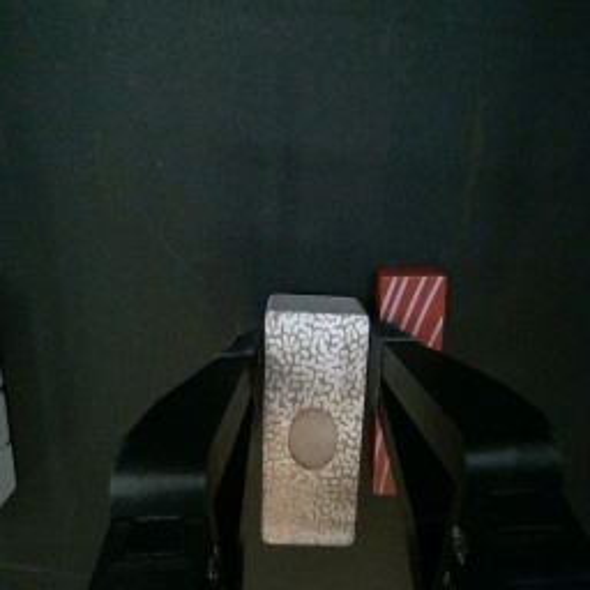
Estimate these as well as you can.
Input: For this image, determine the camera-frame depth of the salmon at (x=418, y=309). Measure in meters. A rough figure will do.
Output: The camera is 0.13 m from the salmon at (x=418, y=309).
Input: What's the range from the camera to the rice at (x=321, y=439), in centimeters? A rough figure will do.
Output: About 13 cm from the camera.
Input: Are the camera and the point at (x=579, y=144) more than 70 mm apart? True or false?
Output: True.
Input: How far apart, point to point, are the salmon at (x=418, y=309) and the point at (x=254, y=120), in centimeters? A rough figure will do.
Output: ~8 cm
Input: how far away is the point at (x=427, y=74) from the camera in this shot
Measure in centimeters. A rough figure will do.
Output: Roughly 13 cm from the viewpoint.
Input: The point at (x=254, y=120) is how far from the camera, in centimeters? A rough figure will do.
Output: Looks like 14 cm.
